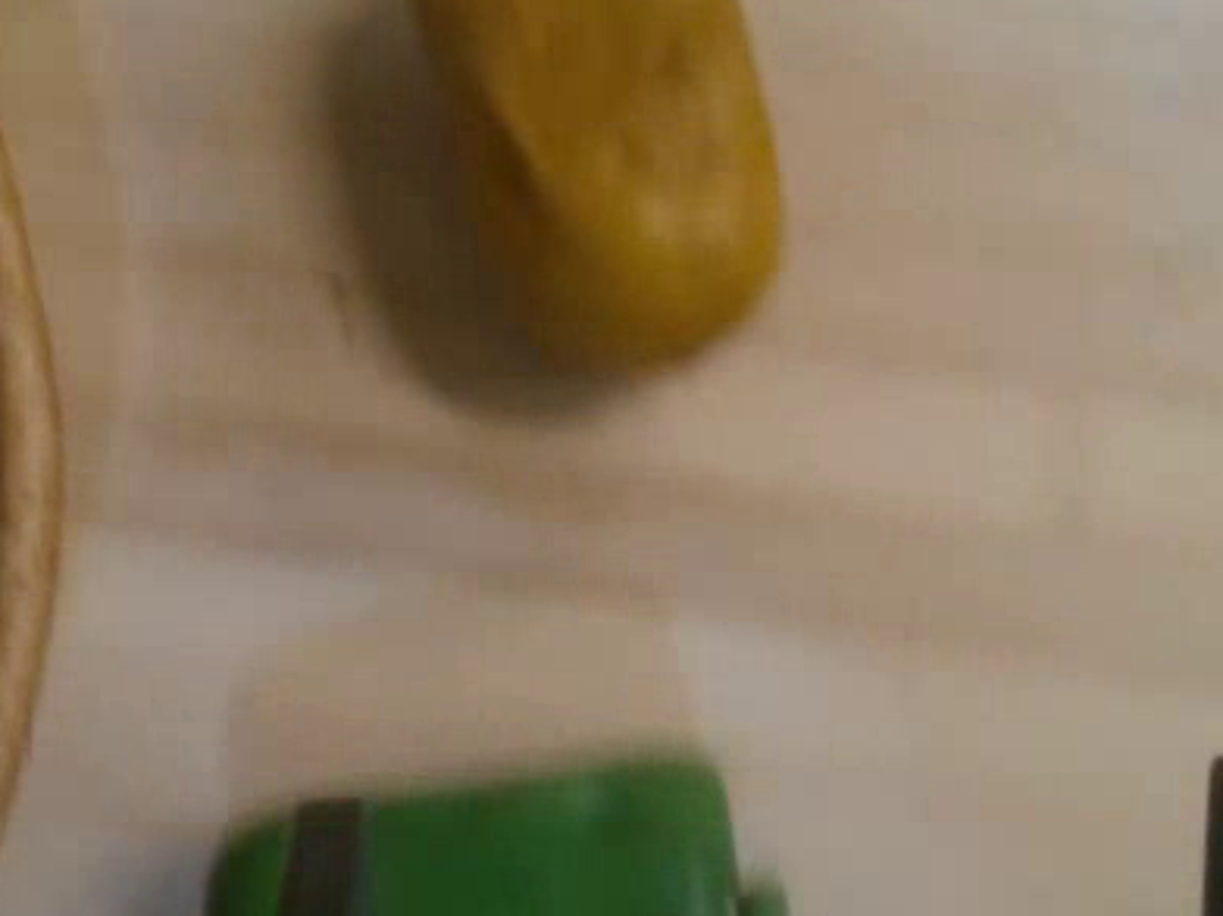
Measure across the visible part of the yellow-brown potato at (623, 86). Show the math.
Physical size ≈ 4.9 cm
Opposite edges: (456, 137), (752, 48)
Size in pixels = √((752 − 456)² + (137 − 48)²) = 309 px
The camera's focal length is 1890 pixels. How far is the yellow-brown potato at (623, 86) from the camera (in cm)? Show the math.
Distance from the camera = focal length × physical size ÷ size in pixels = 1890 × 4.9 ÷ 309 = 30.0 cm
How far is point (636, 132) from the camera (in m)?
0.294
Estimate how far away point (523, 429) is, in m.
0.334
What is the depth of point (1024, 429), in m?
0.341
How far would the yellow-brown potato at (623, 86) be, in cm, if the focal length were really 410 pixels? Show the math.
Distance from the camera = focal length × physical size ÷ size in pixels = 410 × 4.9 ÷ 309 = 6.5 cm
